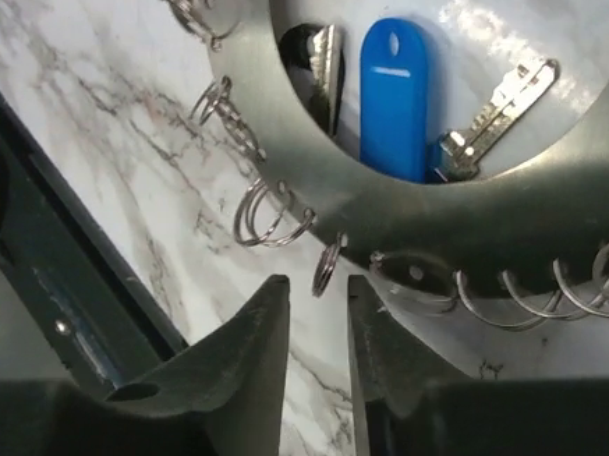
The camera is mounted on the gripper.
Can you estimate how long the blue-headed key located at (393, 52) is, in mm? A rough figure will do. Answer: 37 millimeters.
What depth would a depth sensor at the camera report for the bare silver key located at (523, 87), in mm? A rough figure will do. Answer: Somewhere near 112 millimeters.
